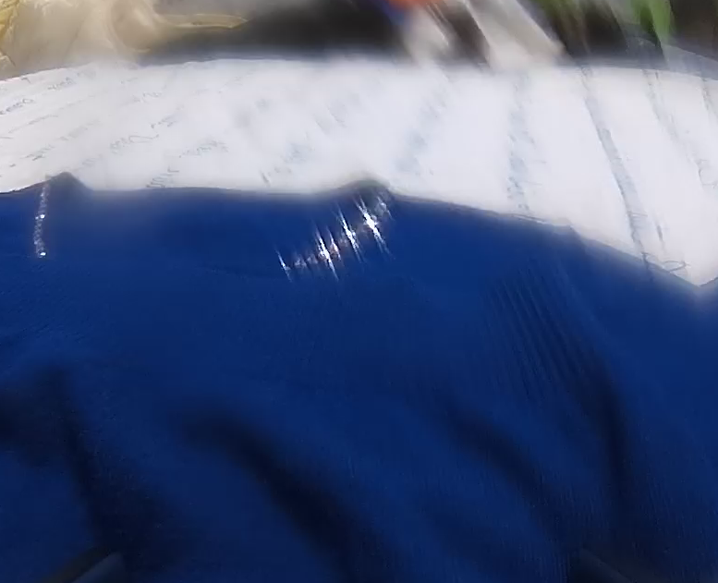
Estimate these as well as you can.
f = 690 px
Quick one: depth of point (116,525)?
0.138 m
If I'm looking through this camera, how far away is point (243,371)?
0.174 m
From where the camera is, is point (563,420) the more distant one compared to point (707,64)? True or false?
false
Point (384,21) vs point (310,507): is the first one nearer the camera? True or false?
false
